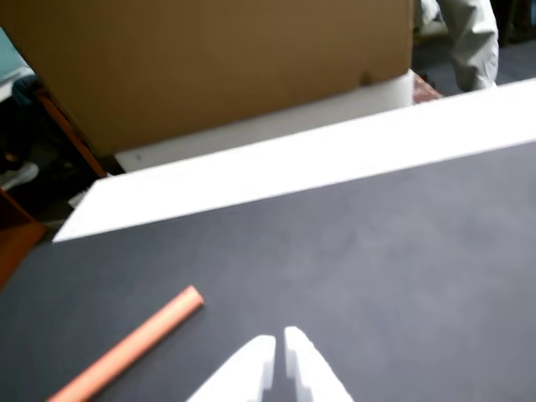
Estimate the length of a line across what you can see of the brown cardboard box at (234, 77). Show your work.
Real span ~ 39.5 cm
Edges: (41, 77), (392, 77)
Apparent span = 392 - 41 = 351 px
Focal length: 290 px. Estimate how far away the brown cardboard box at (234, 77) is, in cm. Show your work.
Distance = focal length * real span / apparent span = 290 * 39.5 / 351 = 32.6 cm
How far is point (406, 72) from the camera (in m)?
0.33
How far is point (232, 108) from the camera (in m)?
0.35
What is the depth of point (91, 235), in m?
0.22
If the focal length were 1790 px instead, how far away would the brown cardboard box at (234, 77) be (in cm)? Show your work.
Distance = focal length * real span / apparent span = 1790 * 39.5 / 351 = 201.4 cm
